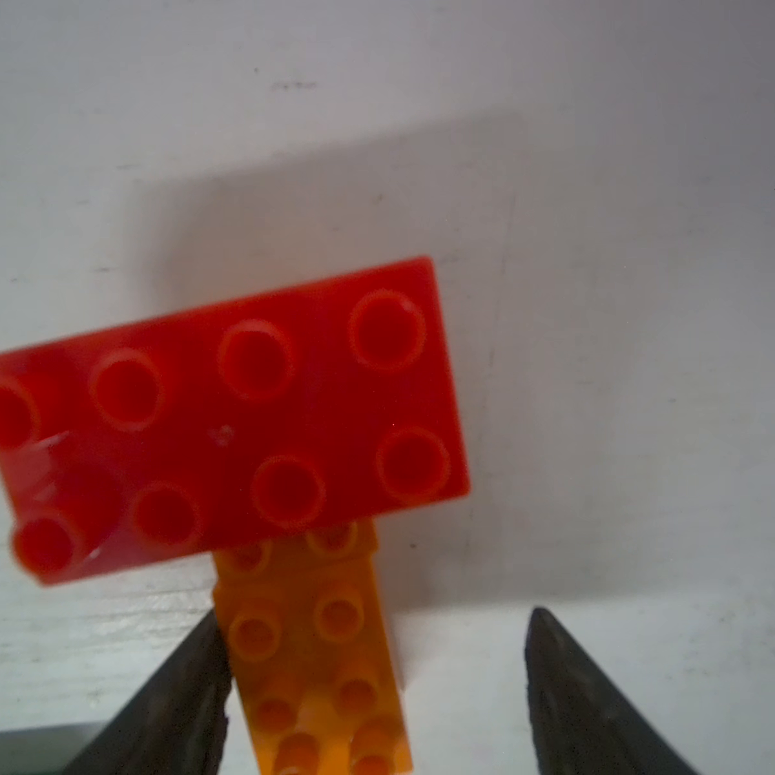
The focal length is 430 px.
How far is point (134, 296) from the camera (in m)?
0.09
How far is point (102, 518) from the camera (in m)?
0.06
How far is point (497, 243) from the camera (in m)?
0.10
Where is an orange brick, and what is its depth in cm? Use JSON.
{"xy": [318, 644], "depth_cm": 8.2}
